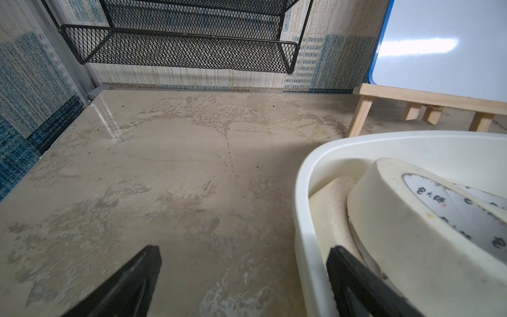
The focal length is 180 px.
Q: Sideways move to line up with the pinched cream masking-tape roll at (432, 233), please. [centimetres]
A: About 9 cm right.
